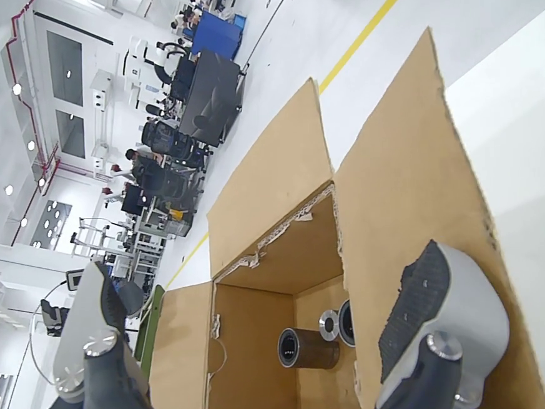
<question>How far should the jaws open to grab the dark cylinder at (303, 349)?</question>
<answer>5.3 centimetres</answer>
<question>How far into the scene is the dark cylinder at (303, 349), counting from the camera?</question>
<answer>40.1 centimetres</answer>
